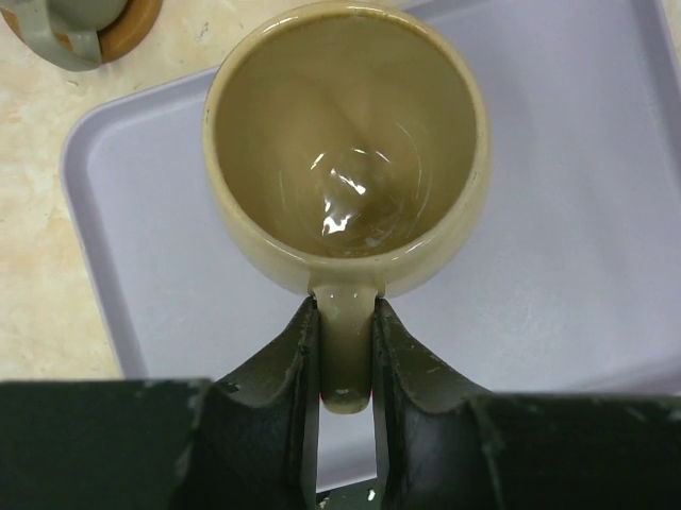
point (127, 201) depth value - 22.2cm
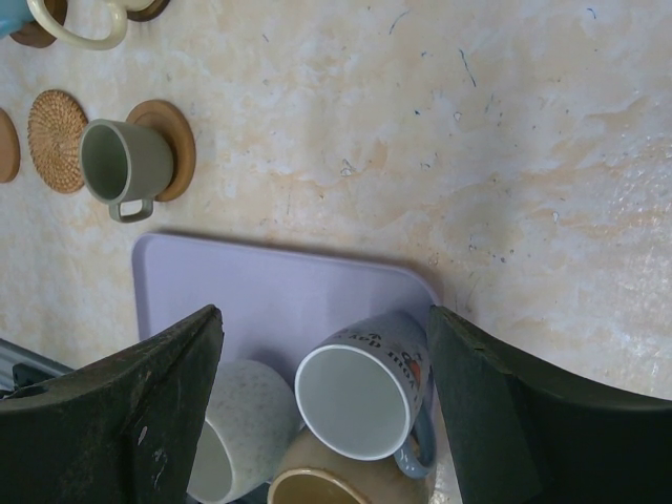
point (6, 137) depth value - 47.6cm
